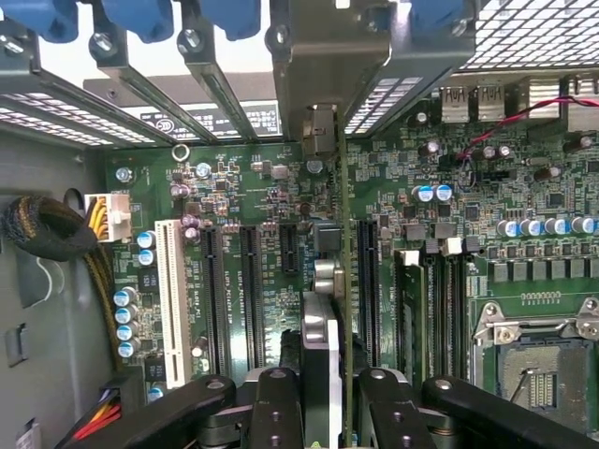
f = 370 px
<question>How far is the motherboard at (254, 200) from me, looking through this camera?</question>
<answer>19.5 cm</answer>
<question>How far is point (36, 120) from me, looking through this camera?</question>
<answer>12.6 cm</answer>
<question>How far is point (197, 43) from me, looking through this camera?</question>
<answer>8.3 cm</answer>
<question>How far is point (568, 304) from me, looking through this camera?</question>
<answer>20.0 cm</answer>
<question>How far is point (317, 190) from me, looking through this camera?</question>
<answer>19.5 cm</answer>
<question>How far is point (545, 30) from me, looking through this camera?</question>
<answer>11.6 cm</answer>
